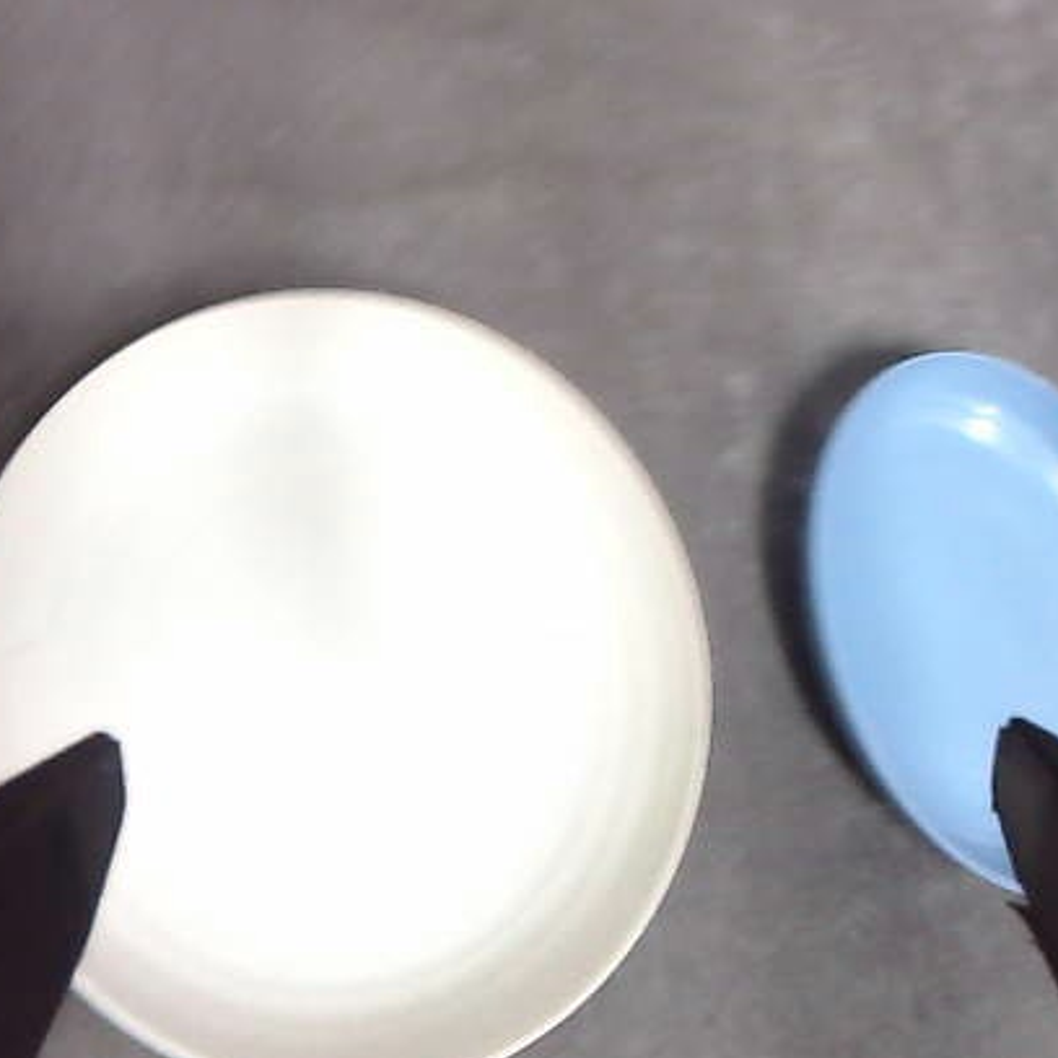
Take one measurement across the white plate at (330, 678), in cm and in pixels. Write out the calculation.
True size ≈ 20.0 cm
Edge pixels: (137, 343), (534, 1039)
Size in the image = √((534 − 137)² + (1039 − 343)²) = 801 px
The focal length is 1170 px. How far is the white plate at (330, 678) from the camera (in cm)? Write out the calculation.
Depth = focal length × true size ÷ size in the image = 1170 × 20.0 ÷ 801 = 29.2 cm
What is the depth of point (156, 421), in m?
0.305
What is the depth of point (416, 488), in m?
0.348
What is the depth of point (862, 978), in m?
0.384
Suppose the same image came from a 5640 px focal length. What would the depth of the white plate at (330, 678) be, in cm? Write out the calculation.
Depth = focal length × true size ÷ size in the image = 5640 × 20.0 ÷ 801 = 140.8 cm
